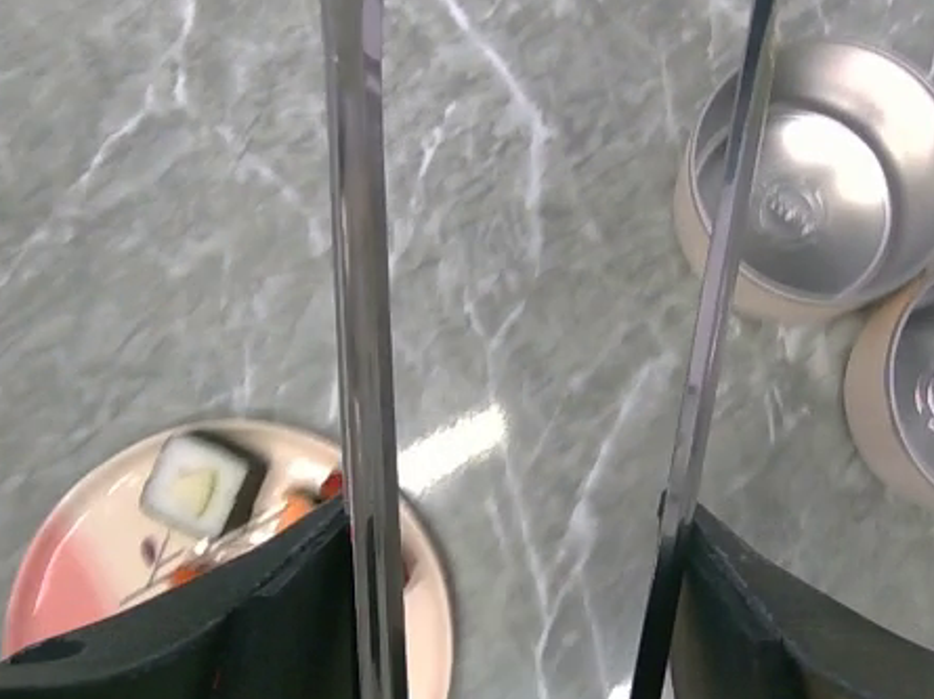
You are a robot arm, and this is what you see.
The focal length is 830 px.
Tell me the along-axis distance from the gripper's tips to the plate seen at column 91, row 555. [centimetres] 11
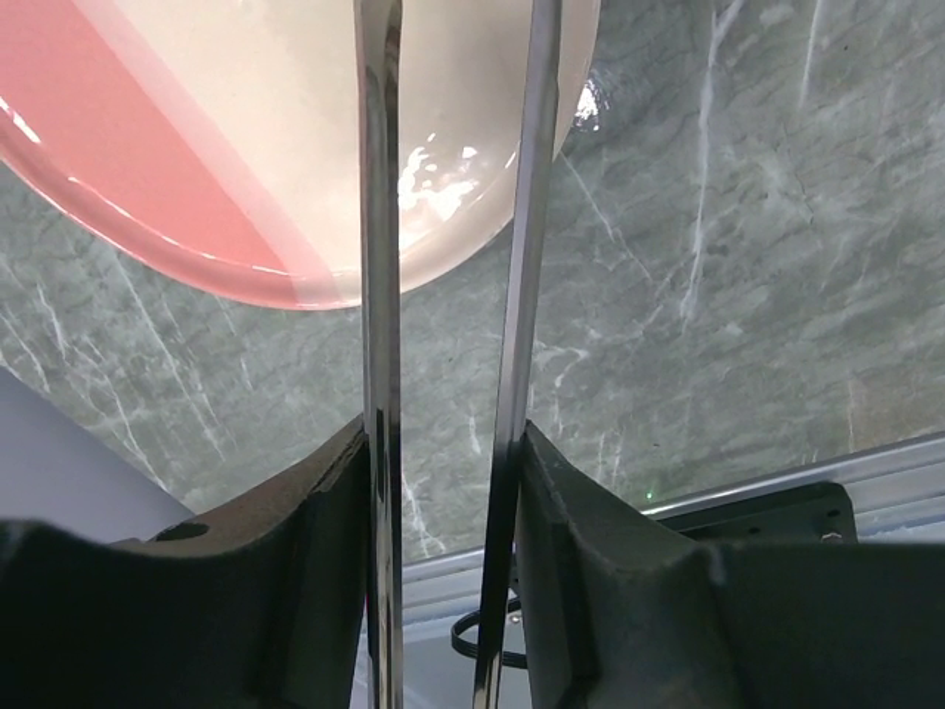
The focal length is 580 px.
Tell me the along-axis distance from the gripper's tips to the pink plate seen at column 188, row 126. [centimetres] 10
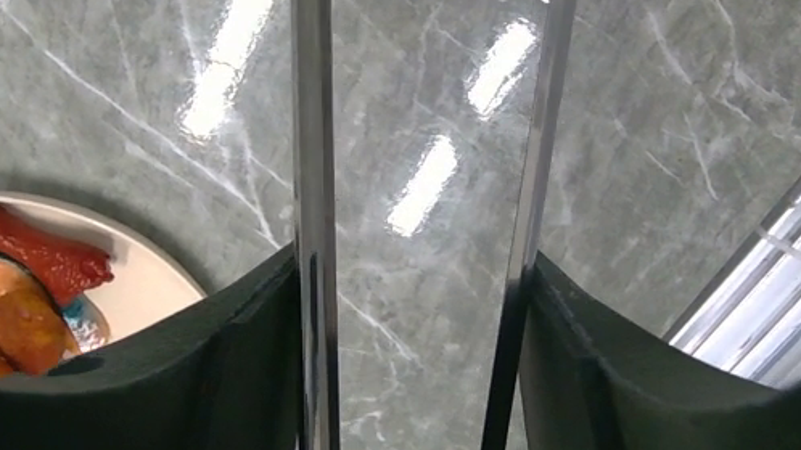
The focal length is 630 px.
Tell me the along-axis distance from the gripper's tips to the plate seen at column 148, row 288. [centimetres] 7
